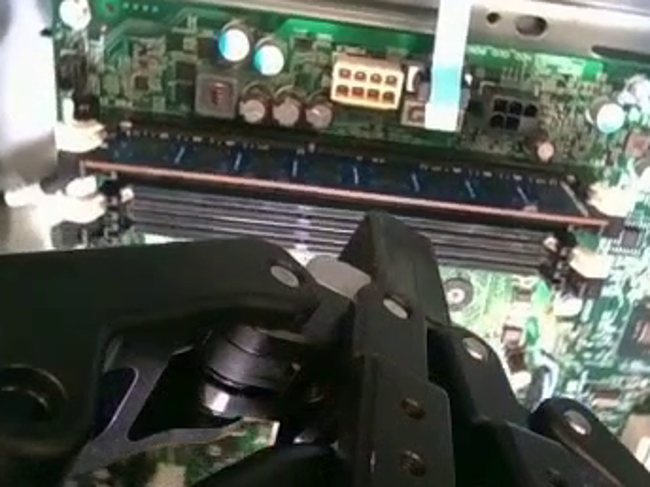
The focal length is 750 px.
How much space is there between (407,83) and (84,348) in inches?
5.70

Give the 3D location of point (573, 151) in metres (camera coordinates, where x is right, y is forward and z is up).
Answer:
(0.075, 0.222, 0.027)

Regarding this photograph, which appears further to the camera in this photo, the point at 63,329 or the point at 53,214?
the point at 53,214

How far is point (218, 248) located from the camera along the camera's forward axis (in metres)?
0.112

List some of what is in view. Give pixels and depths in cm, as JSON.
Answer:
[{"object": "ram", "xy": [329, 176], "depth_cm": 19.6}]

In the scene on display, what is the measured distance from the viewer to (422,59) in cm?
20.6

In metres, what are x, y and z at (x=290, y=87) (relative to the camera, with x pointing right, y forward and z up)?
(-0.010, 0.213, 0.044)

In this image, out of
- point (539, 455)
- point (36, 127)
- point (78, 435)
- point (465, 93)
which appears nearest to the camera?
point (78, 435)

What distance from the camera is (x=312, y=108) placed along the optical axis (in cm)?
20.3

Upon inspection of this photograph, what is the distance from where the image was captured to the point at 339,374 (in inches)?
4.07

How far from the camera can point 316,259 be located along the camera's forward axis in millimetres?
135

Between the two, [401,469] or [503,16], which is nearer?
[401,469]

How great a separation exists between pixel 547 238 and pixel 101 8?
14.4 cm

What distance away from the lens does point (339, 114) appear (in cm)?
21.3

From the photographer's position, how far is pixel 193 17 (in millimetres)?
206

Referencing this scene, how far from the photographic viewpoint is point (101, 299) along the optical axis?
88mm

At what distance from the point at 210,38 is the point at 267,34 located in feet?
0.051

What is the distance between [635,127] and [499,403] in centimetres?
14.2
